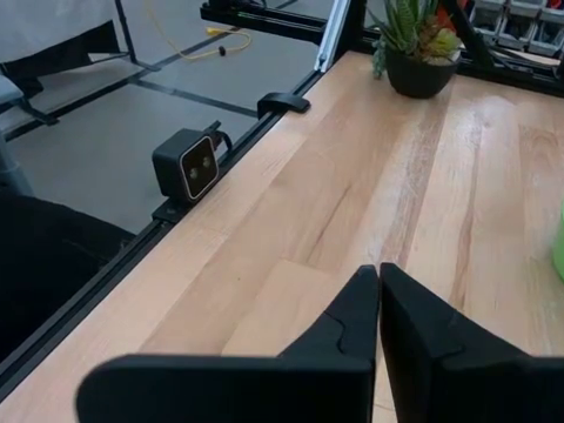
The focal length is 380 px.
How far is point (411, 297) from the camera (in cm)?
8.0
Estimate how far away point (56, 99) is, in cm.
183.4
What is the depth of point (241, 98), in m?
1.964
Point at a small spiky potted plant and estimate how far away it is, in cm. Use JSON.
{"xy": [417, 53], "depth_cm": 45.9}
